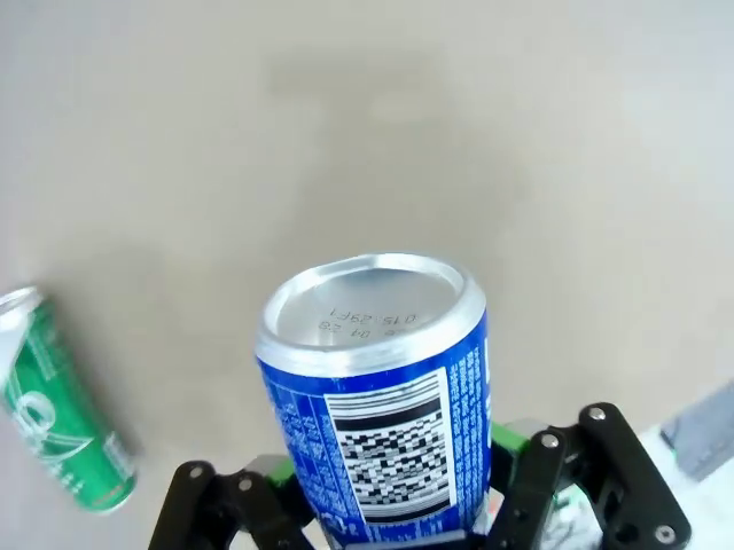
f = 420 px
Work out how far the blue can @ (377, 390) is from the spot at pixel (327, 371). Reply in plain English. I get 10 millimetres.
what is distance of the spot at pixel (515, 527) to the camera
Reply in plain English. Looks like 79 millimetres.
Tell me the distance between the camera and the spot at pixel (430, 464). Reply in plain English. The depth is 84 millimetres.
Give the 3D distance separating the spot at pixel (661, 510) and the spot at pixel (640, 479). Reply in plain English. They're about 11 millimetres apart.
Does the spot at pixel (360, 486) lie beyond 180 millimetres of the camera? no
Between the spot at pixel (430, 464) and the spot at pixel (515, 527), how far is it? Reply in plain English. Roughly 26 millimetres.
what is distance between the spot at pixel (360, 486) and the spot at pixel (428, 513)
Reply in plain English. I'd say 19 millimetres.
Range to the blue can @ (377, 390)? Reply in plain English. Maybe 76 millimetres.
